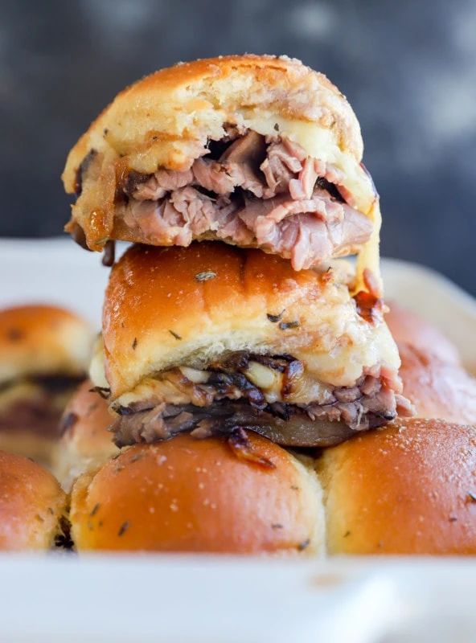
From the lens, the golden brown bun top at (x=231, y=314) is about 229 millimetres away.
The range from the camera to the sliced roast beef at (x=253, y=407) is 236 millimetres.
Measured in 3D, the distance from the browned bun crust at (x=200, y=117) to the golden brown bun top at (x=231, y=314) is 45 millimetres.
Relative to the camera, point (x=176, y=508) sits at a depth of 214 millimetres.
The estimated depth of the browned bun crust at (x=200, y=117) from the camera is 233 millimetres.
